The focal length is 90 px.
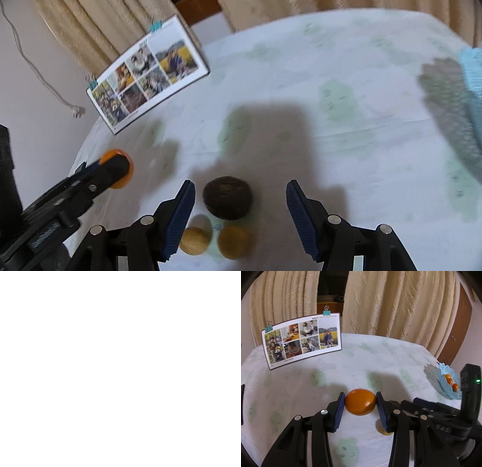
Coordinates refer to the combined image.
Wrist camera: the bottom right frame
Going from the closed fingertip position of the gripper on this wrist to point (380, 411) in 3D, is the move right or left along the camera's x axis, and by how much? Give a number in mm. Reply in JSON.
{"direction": "right", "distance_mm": 21}

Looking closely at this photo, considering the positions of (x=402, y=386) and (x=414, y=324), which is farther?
(x=414, y=324)

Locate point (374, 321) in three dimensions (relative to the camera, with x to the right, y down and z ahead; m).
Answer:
(0.092, -0.315, 0.539)

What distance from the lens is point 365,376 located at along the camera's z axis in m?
0.264

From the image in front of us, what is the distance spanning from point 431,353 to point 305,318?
1188mm

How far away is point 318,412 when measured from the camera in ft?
0.230

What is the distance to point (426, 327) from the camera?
26.17 inches

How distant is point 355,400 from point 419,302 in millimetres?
932

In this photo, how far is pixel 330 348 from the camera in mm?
316

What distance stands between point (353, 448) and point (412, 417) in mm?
127

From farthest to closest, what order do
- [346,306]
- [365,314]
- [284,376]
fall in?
[365,314], [346,306], [284,376]

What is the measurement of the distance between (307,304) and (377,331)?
0.565 metres

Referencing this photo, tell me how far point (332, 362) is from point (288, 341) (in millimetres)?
170

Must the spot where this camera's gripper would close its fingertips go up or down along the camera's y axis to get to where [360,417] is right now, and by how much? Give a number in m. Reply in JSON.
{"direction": "down", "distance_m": 0.062}

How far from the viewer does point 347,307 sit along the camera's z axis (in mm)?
477

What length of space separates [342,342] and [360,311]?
0.331 metres

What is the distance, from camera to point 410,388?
9.89 inches

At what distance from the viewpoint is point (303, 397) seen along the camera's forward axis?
180mm

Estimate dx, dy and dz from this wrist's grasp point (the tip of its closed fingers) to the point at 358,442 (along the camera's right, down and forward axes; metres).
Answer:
(-0.005, 0.097, 0.003)

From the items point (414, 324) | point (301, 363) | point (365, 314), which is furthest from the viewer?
point (414, 324)

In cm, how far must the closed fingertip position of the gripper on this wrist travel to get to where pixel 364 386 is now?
10.6

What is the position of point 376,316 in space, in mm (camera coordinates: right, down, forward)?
(102, -342, 516)

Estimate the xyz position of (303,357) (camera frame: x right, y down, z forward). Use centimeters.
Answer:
(-19.6, -4.3, 27.1)

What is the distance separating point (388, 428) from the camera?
0.060m

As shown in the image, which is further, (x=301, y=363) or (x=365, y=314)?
(x=365, y=314)

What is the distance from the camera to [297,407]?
0.158 m
